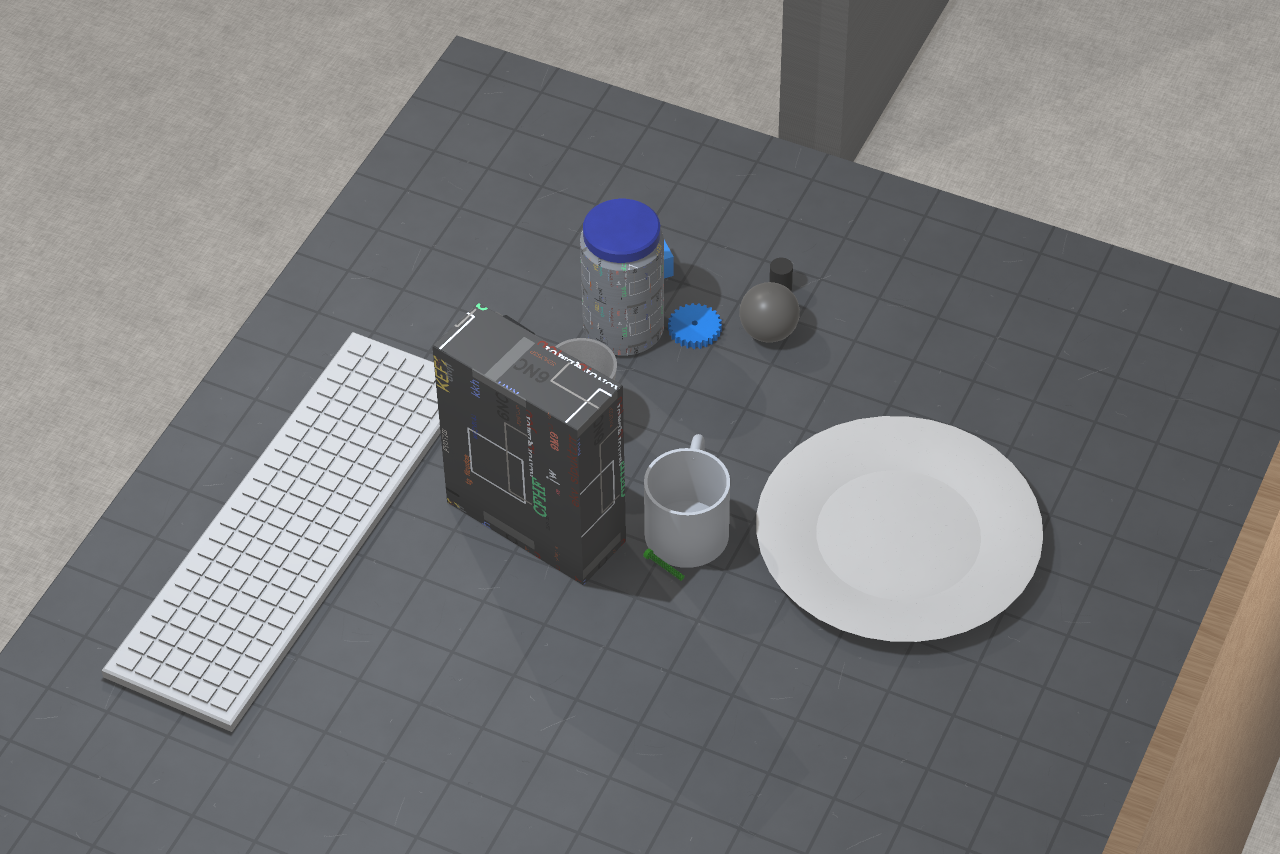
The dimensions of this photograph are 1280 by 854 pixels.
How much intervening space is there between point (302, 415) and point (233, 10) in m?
1.55

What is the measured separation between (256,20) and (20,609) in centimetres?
103.1

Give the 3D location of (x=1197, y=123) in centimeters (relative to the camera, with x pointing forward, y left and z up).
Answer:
(401.8, -74.7, 40.6)

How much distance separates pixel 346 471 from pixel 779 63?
155.2cm

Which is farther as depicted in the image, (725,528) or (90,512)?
(90,512)

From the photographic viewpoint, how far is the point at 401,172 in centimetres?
298.4

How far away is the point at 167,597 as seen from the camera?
2628mm

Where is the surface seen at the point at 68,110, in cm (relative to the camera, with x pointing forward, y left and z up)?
(405.5, 77.2, 42.8)

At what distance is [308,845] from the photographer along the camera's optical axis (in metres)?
2.48

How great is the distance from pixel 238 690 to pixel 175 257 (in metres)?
1.41

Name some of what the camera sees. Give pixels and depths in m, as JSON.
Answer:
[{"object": "jar", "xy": [622, 276], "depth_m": 2.734}, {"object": "keyboard", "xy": [284, 536], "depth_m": 2.670}]

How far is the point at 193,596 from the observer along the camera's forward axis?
8.623 ft

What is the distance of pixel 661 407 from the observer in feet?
9.14

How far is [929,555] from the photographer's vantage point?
2666mm

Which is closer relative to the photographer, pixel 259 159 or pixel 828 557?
pixel 828 557

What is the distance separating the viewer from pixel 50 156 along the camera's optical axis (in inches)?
157.43

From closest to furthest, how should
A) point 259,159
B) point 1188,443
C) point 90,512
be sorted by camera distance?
1. point 1188,443
2. point 90,512
3. point 259,159

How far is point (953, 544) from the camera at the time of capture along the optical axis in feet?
8.77
